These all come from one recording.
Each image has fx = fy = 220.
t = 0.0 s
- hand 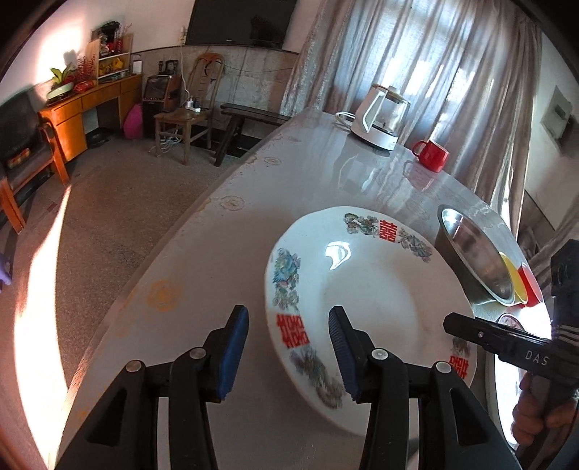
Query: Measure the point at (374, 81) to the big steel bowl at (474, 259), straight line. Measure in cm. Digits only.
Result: 161.5
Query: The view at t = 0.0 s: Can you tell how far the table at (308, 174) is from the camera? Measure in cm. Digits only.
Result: 29.9
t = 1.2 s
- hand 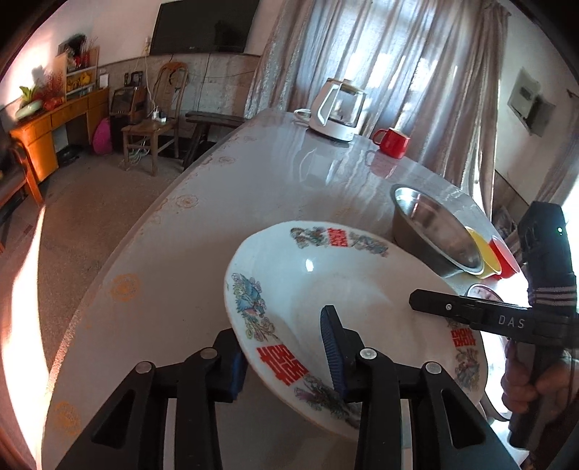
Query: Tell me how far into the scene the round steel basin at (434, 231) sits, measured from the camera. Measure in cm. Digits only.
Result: 29.2
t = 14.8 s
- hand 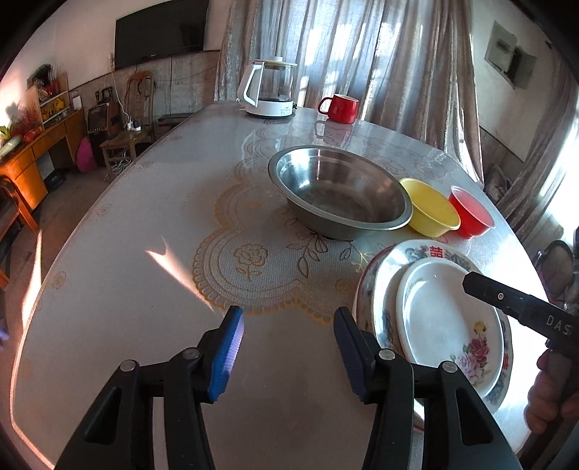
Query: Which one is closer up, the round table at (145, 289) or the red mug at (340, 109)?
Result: round table
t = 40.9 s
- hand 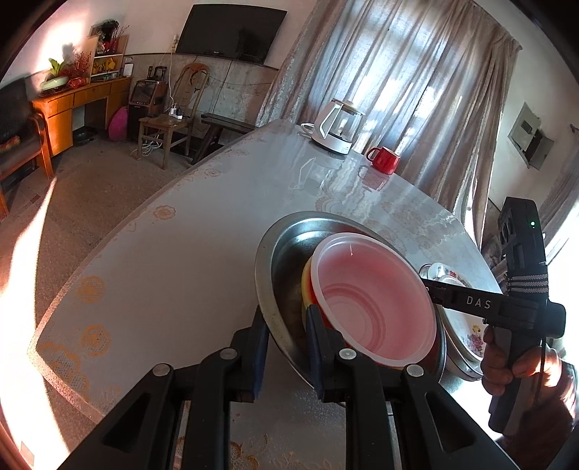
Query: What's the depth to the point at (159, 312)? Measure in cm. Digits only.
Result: 14.7
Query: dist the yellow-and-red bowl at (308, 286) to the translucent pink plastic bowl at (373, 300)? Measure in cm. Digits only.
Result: 8.1
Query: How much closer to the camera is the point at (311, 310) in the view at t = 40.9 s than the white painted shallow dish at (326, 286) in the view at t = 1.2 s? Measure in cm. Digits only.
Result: 6.4
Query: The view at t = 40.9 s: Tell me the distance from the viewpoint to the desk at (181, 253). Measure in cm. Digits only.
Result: 19.3
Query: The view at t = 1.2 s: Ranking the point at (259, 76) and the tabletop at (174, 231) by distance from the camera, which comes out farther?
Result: point at (259, 76)
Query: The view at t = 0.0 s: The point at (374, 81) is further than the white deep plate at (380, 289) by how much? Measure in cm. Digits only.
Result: 100.4
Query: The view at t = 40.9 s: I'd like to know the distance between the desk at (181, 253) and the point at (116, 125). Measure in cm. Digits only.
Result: 255.7
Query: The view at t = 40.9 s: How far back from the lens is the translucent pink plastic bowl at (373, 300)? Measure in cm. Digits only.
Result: 17.8
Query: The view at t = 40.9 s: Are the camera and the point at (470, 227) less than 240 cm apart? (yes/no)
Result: Yes.
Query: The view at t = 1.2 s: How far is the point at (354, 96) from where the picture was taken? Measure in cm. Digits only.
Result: 45.2
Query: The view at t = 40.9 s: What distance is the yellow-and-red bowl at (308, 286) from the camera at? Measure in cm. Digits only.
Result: 12.9
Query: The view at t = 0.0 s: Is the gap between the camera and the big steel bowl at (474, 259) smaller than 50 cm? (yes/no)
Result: Yes.
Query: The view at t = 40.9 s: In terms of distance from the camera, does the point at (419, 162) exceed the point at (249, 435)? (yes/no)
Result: Yes.
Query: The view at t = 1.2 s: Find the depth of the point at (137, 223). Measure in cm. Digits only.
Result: 18.3
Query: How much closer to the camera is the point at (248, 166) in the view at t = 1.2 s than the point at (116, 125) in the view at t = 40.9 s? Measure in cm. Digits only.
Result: 122.4
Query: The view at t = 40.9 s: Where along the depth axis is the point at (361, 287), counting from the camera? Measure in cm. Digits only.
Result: 18.2
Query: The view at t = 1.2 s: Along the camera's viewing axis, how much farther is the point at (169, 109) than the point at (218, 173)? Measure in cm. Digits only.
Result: 121.6
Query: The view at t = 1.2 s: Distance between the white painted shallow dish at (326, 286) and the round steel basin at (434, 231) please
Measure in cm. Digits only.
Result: 23.8
